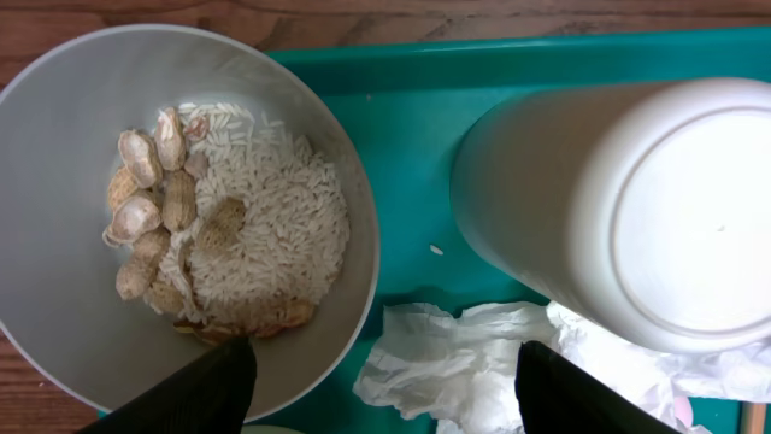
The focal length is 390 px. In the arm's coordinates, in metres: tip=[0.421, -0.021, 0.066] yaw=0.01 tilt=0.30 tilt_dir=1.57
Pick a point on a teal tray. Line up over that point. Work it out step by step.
Teal tray: at (407, 94)
Where the gripper would land: (383, 273)
Offset right in the picture ≈ 0.009 m
Offset up in the picture ≈ 0.071 m
Picture right, in the arm's axes = (cos(yaw), sin(yaw)) = (cos(0.01), sin(0.01)) = (1.000, 0.010)
Picture up, in the arm's axes = (-sin(yaw), cos(yaw)) = (-0.010, 1.000)
Move = offset right × picture right + offset up × picture up = 0.009 × (1.000, 0.010) + 0.071 × (-0.010, 1.000) = (0.008, 0.071) m
New position = tip + move = (0.421, -0.021) + (0.008, 0.071) = (0.429, 0.050) m
Distance to move = √(0.008² + 0.071²) = 0.071 m
Lined up before the move (within 0.02 m)? 0.071 ≥ 0.02, so no
